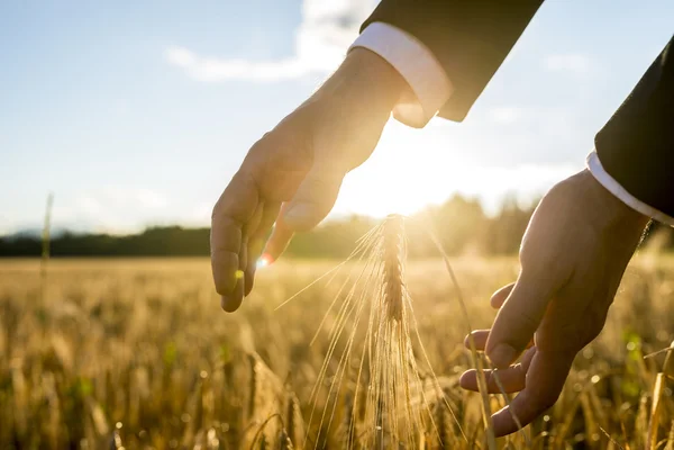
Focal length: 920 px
Prompt: Tell me how far into the scene the shirt cuff at 410,70 sits, measured from the camera. I need it in meters. Leave out the unit.
Response: 0.628

